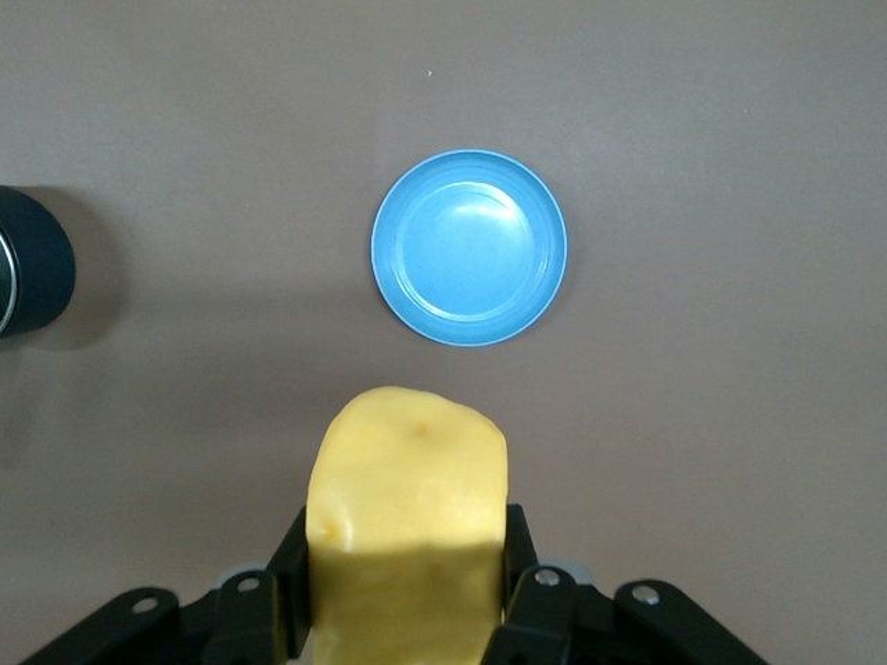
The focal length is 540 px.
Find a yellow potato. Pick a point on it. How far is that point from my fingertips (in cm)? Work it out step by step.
Where the fingertips would meet: pixel (411, 529), depth ≈ 16.4 cm
Yellow potato: pixel (408, 491), depth ≈ 13.0 cm
Ahead = object depth - fingertip depth = 13.0 - 16.4 = -3.4 cm
Right of the fingertips ≈ 0.2 cm
Down from the fingertips ≈ -2.2 cm
Distance = sqrt(ahead^2 + right^2 + down^2) = sqrt((-3.4)^2 + 0.2^2 + (-2.2)^2) = 4.1 cm
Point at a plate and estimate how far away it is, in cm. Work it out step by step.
Location: (469, 232)
Edge pixels: (469, 150), (469, 345)
Apparent size = 345 - 150 = 195 px
Physical size ≈ 19.8 cm
Distance = focal length * physical size / apparent size = 540 * 19.8 / 195 = 54.8 cm
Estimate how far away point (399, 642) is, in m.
0.127
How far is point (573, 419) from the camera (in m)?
0.597
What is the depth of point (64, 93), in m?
0.541
